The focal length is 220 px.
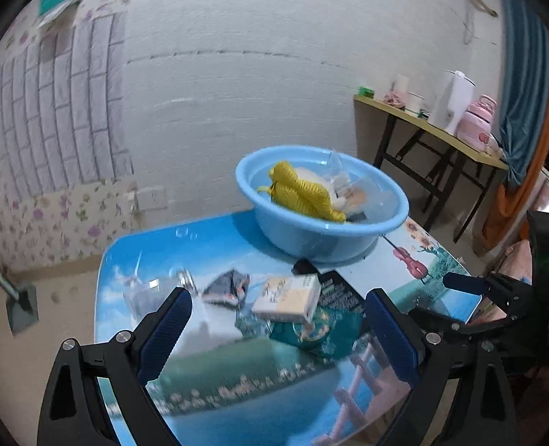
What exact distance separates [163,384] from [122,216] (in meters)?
0.793

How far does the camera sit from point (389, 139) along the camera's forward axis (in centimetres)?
87.3

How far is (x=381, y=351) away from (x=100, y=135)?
2.887 feet

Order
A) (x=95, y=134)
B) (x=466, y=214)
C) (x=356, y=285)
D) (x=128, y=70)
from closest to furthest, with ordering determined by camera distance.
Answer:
(x=356, y=285) → (x=128, y=70) → (x=95, y=134) → (x=466, y=214)

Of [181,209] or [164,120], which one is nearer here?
[164,120]

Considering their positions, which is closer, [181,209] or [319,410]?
[319,410]

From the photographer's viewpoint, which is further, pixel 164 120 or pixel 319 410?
pixel 164 120

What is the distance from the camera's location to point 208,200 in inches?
34.34

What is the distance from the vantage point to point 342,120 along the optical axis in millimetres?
865

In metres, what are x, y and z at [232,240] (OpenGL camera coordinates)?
(-0.062, -0.026, -0.321)

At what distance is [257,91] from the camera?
668 mm

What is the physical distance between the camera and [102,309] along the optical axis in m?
0.199

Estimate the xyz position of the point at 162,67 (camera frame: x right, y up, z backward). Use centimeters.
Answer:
(-34.1, 47.1, -49.2)

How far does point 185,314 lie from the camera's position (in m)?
0.097

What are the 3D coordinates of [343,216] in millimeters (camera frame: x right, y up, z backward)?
(68, 7, -216)

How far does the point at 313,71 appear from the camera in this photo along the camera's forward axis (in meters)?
0.680

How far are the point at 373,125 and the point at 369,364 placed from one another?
3.444ft

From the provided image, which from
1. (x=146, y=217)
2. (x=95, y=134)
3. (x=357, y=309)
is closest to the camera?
(x=357, y=309)

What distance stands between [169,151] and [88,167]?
0.319 m

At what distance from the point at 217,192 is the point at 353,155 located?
2.188 ft

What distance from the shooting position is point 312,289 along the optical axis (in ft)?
0.682

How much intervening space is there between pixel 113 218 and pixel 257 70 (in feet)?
2.535

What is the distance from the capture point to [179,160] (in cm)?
71.8
